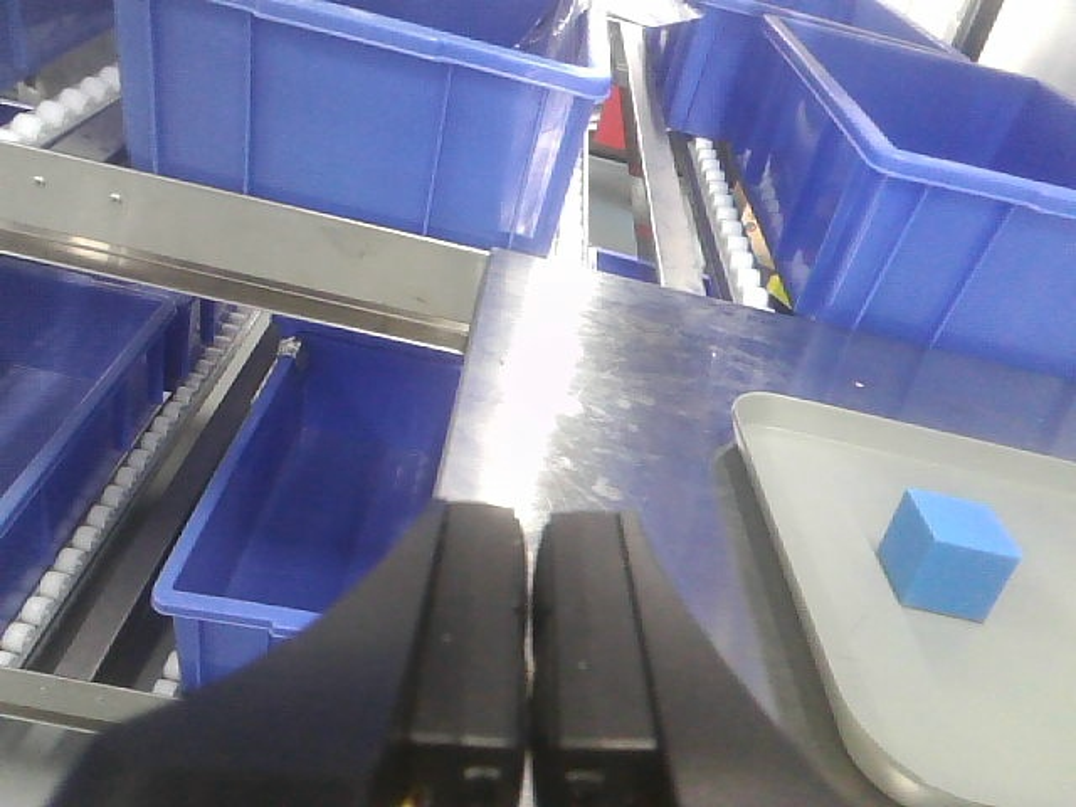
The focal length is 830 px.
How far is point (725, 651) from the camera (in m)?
0.296
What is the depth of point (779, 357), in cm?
53.8
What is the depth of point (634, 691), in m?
0.078
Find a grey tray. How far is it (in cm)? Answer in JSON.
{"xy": [954, 710], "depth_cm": 28.6}
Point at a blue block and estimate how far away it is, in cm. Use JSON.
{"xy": [947, 553], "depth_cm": 31.4}
